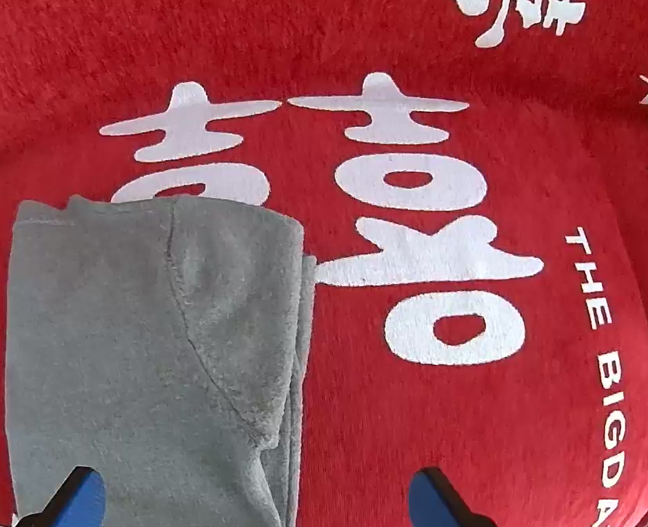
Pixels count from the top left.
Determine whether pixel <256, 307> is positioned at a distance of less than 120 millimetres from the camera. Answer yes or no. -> no
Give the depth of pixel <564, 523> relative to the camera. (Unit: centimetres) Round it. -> Approximately 28 centimetres.
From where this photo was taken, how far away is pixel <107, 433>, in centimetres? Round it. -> About 23 centimetres.
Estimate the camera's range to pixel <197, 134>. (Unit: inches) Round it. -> Pixel <197, 134> sits about 15 inches away.
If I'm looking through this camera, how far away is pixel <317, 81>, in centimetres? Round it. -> Roughly 41 centimetres.
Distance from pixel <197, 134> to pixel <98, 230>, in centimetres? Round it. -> That's roughly 14 centimetres.
